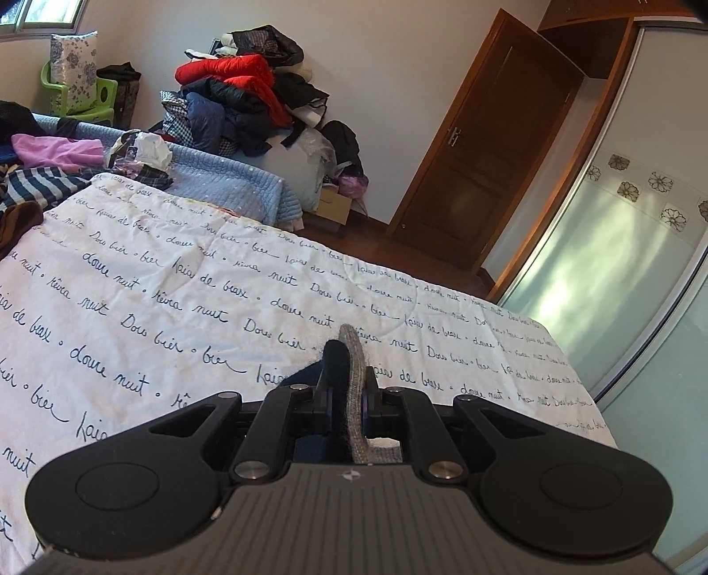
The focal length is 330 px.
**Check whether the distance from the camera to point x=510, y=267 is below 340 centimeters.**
Yes

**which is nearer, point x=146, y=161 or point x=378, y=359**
point x=378, y=359

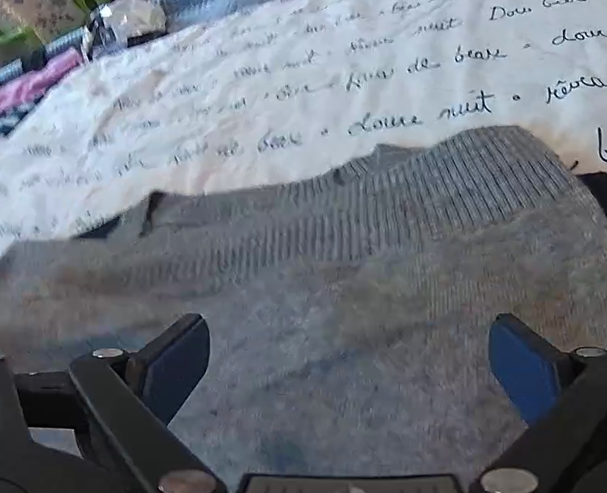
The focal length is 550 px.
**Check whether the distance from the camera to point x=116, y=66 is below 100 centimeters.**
Yes

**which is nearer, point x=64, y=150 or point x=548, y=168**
point x=548, y=168

